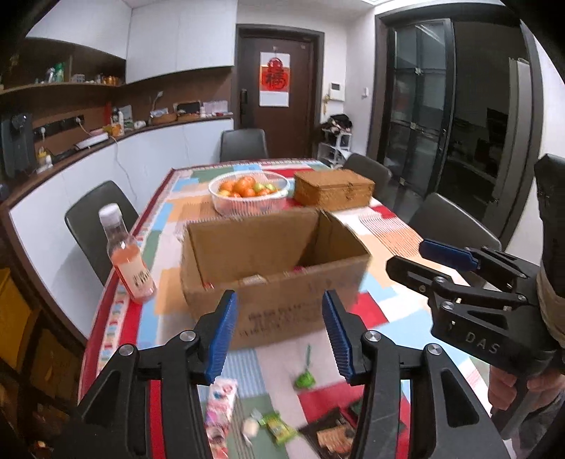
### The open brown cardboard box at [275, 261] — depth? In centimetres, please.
About 40.6 centimetres

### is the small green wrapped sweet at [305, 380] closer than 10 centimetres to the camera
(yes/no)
No

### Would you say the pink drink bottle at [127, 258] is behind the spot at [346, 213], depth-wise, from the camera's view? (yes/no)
No

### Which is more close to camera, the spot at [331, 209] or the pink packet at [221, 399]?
The pink packet at [221, 399]

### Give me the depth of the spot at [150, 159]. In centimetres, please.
About 168.4 centimetres

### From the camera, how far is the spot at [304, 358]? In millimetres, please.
About 295 millimetres

